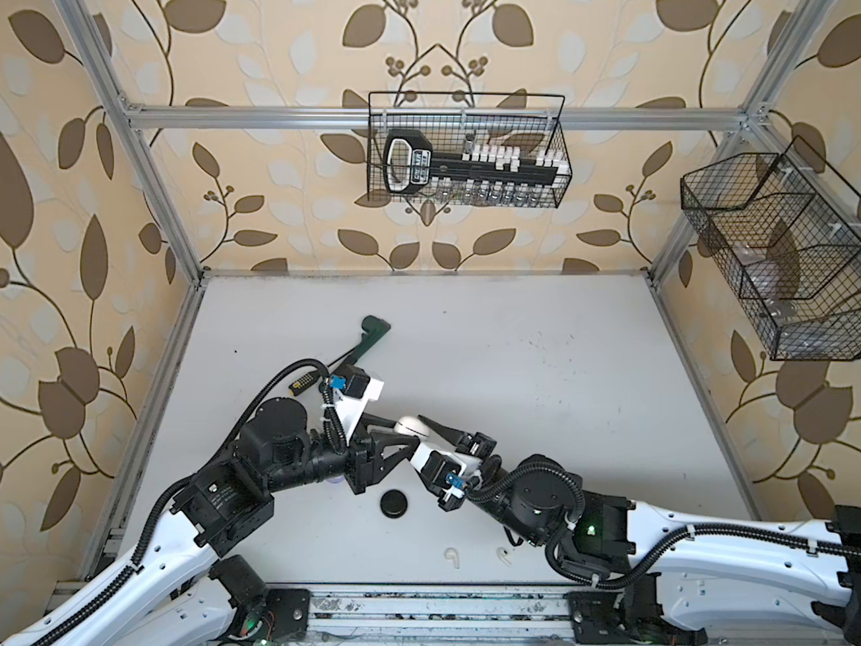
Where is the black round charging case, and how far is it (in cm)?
(398, 508), 85.2 cm
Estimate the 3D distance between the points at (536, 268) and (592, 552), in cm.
83.1
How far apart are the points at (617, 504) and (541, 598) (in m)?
0.34
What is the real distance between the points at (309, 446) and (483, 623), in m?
0.43
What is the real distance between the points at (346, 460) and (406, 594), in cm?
33.8
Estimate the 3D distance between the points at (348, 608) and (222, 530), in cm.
37.6
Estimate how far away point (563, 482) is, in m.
0.45
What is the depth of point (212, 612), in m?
0.61
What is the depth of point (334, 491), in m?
0.88
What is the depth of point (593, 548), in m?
0.52
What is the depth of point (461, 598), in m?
0.78
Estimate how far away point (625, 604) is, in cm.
73.0
